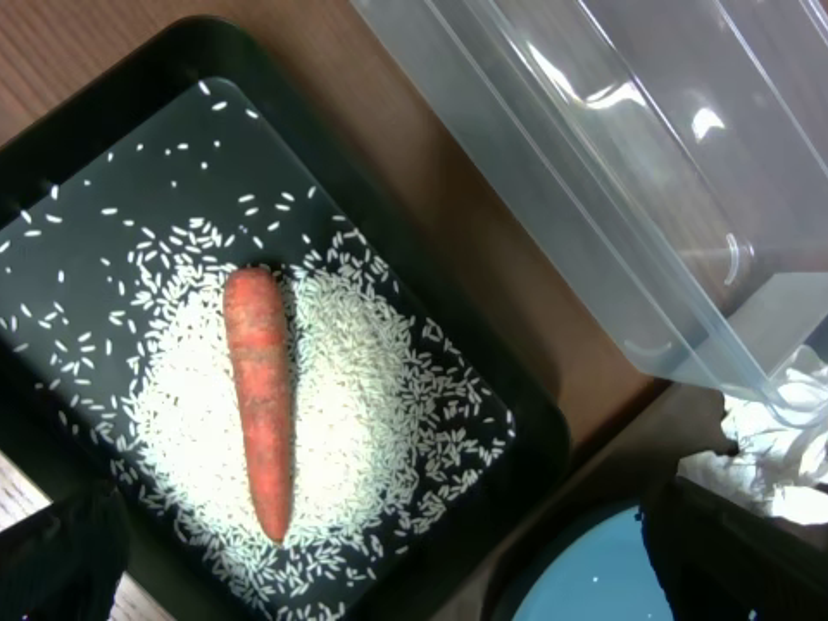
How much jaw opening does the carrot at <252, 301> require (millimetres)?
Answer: I'd put it at 24 millimetres.
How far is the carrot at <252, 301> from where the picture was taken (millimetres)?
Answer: About 253 millimetres.
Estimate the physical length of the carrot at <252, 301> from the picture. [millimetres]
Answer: Roughly 131 millimetres.
